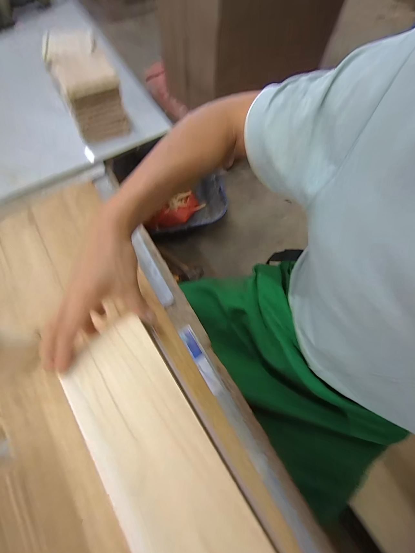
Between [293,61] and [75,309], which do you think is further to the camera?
[293,61]

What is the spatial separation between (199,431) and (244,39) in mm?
1587

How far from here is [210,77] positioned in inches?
50.92

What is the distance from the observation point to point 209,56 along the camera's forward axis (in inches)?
45.92

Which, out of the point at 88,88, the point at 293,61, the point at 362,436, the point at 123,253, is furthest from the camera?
the point at 293,61

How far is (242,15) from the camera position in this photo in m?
0.943

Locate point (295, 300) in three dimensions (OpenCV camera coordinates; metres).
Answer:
(0.148, 0.041, 0.370)

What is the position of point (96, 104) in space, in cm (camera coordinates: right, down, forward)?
(-20.5, -31.5, 40.1)

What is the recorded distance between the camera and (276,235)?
1235mm

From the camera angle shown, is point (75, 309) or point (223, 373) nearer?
point (75, 309)

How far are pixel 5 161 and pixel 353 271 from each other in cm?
64.8

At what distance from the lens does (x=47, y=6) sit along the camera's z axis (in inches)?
24.51

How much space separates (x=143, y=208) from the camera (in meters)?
0.244

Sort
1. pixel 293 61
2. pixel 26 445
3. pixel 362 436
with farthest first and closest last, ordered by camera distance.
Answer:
pixel 293 61 → pixel 362 436 → pixel 26 445

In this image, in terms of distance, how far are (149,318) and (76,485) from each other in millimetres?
243

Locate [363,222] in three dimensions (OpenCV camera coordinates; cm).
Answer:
(12.4, -4.3, 17.4)

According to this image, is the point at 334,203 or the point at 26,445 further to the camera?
the point at 26,445

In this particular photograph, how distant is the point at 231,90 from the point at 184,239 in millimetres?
1053

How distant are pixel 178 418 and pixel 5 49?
904 millimetres

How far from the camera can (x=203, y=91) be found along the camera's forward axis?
4.440 feet

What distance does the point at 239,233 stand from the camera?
1241 millimetres

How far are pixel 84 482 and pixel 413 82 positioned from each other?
503 mm

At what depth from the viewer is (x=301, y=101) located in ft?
0.670
